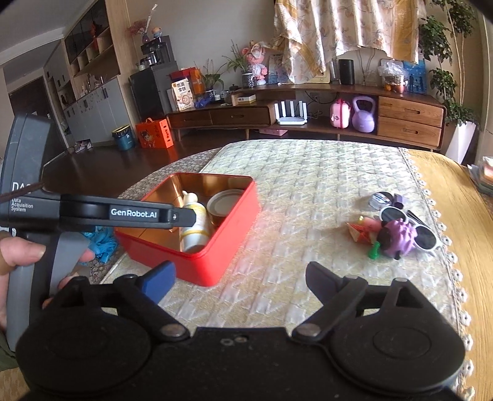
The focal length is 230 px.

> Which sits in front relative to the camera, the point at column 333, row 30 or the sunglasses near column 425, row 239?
sunglasses near column 425, row 239
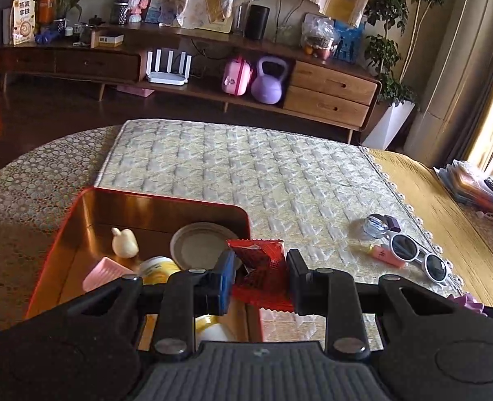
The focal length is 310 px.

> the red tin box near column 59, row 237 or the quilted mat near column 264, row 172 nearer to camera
red tin box
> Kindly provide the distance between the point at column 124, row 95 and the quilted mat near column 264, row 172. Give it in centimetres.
163.3
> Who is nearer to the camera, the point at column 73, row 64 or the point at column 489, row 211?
point at column 489, row 211
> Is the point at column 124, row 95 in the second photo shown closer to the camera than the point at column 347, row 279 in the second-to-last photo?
Nope.
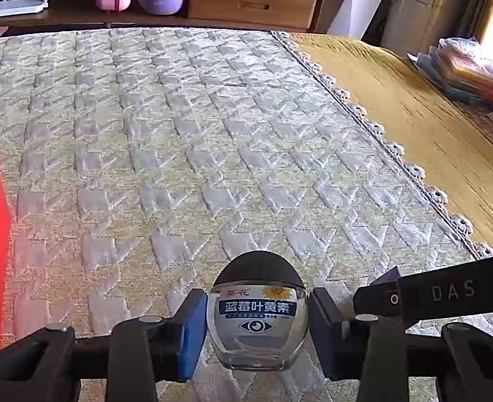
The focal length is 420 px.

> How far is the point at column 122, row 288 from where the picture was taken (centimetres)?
22.8
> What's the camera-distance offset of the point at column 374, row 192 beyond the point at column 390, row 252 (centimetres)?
4.8
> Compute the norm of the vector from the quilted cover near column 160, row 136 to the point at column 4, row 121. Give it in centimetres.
14.4
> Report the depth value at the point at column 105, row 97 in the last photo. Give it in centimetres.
37.5
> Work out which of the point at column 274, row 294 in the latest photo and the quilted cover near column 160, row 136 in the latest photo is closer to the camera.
point at column 274, row 294 in the latest photo
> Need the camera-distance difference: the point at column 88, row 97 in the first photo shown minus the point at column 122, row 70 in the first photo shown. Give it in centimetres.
52.5
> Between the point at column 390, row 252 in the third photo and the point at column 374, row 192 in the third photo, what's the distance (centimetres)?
6.5
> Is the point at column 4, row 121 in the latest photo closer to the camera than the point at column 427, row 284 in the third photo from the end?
Nope.
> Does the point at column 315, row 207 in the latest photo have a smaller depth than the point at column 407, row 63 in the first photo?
Yep.
